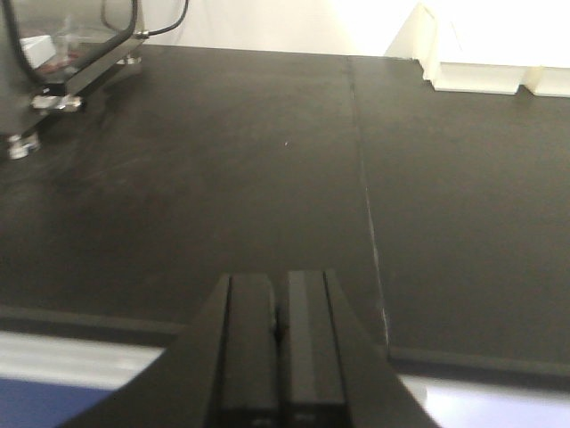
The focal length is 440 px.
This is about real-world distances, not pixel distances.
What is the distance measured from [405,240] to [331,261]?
7.5 centimetres

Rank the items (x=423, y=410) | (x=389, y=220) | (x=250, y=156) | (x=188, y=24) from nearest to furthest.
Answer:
(x=423, y=410) → (x=389, y=220) → (x=250, y=156) → (x=188, y=24)

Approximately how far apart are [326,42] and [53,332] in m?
0.771

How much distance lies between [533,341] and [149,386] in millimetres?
307

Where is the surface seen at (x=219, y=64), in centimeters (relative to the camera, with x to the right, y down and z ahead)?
(-10.7, -24.5, 83.2)

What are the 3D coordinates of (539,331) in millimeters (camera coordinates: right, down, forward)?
(182, 95, 306)

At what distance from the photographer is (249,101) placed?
26.51 inches

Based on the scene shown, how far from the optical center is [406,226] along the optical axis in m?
0.406

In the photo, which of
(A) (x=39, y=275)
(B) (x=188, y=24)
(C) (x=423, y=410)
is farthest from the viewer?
(B) (x=188, y=24)

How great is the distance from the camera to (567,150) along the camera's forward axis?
551 mm

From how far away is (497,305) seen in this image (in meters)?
0.325

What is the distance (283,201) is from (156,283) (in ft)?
0.503

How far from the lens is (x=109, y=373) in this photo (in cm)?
35.4

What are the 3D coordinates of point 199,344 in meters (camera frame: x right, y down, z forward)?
(-0.015, 0.029, 0.085)

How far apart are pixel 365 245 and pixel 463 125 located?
0.326m

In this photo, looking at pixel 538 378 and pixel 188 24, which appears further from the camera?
pixel 188 24

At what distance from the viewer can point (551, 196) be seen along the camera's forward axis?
45.6cm

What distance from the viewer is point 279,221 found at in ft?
1.332

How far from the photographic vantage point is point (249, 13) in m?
0.896

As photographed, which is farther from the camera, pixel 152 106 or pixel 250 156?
pixel 152 106

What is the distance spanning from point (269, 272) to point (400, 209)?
6.24 inches

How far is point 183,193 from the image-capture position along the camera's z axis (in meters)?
0.444

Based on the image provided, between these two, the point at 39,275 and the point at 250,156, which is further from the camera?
the point at 250,156
